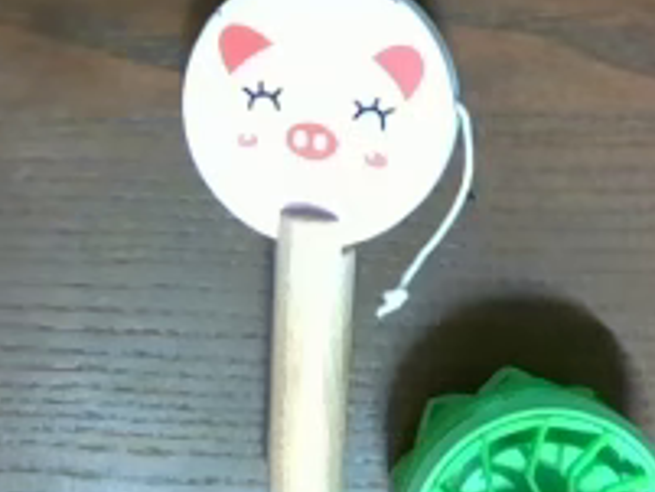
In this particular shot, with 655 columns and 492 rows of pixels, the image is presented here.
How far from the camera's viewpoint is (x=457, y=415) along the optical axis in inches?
8.02

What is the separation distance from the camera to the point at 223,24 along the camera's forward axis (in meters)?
0.19

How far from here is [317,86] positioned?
18.6cm

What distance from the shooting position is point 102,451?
21.6 cm

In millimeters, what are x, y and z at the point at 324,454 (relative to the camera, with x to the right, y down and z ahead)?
(-1, 39, 202)

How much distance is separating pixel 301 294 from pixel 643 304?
2.84 inches

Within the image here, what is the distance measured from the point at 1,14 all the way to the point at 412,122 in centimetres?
8.2

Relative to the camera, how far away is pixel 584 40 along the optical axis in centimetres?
20.6

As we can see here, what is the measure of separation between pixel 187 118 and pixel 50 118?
30 millimetres

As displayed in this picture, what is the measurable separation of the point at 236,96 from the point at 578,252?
7.6 cm

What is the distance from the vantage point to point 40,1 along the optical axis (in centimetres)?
19.8

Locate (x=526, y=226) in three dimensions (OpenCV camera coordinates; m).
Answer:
(0.039, -0.004, 0.212)

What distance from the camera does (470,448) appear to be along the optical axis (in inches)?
7.58

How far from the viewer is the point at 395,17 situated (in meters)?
0.18

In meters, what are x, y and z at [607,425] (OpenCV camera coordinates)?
(0.050, 0.032, 0.193)

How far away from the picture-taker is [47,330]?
211 millimetres
